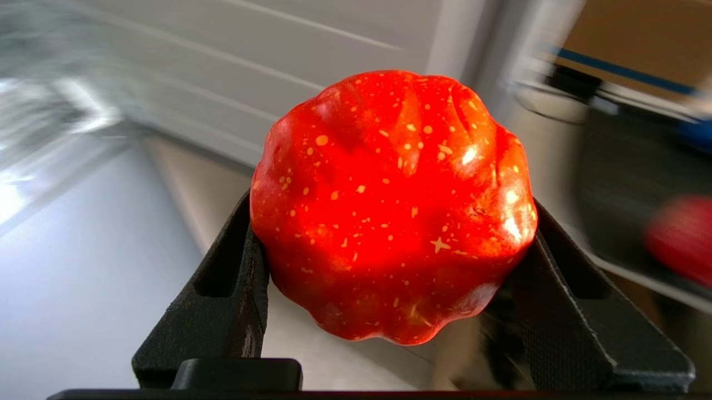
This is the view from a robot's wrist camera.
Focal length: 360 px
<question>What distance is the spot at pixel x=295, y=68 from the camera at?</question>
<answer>about 293 mm</answer>
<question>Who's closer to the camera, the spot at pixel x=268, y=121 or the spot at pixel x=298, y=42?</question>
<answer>the spot at pixel x=298, y=42</answer>
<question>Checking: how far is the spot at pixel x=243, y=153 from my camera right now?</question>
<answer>about 411 mm</answer>
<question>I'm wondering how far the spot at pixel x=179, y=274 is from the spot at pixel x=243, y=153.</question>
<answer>about 692 mm</answer>
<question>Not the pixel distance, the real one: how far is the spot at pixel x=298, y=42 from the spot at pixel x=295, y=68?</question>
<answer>about 24 mm</answer>
